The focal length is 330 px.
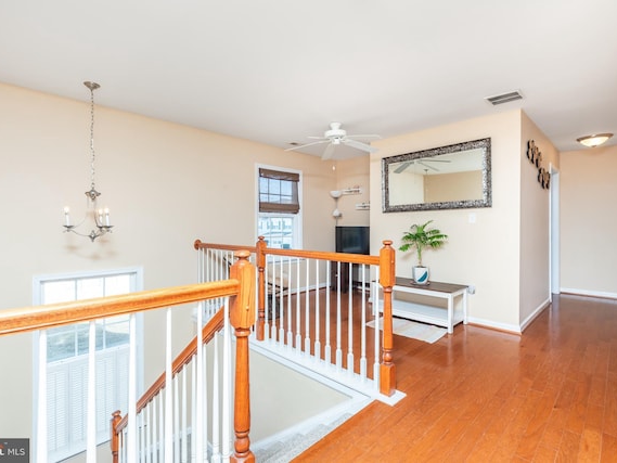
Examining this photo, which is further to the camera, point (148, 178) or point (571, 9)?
point (148, 178)

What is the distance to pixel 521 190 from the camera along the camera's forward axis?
11.8 feet

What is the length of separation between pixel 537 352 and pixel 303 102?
3.27 metres

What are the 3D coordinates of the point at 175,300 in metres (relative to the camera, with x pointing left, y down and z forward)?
(0.46, 0.24, 1.13)

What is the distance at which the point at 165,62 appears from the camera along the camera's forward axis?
8.34 ft

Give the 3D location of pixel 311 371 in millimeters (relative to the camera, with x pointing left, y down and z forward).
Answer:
(-24, 1121, 2644)

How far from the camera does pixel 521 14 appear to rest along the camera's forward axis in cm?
203

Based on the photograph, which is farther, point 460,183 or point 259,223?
point 259,223

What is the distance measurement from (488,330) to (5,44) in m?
5.02

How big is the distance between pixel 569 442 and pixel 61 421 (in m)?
4.01

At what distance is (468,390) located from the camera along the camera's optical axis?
2419mm

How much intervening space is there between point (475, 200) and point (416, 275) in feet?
3.71

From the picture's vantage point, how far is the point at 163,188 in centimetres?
389

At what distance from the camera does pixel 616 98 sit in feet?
10.7

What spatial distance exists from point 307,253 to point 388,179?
254 centimetres

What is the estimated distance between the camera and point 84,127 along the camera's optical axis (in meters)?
3.32

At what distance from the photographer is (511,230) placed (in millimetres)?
3649

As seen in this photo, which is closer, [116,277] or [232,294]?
[232,294]

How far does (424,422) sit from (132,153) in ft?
12.3

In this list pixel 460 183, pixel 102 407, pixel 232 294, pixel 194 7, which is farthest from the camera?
pixel 460 183

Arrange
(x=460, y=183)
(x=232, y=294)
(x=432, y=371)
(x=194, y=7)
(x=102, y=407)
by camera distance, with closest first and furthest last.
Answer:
1. (x=232, y=294)
2. (x=194, y=7)
3. (x=432, y=371)
4. (x=102, y=407)
5. (x=460, y=183)

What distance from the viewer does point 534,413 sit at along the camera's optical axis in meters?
2.13

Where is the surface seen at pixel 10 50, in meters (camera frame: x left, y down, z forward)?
(2.16, -1.31, 2.34)
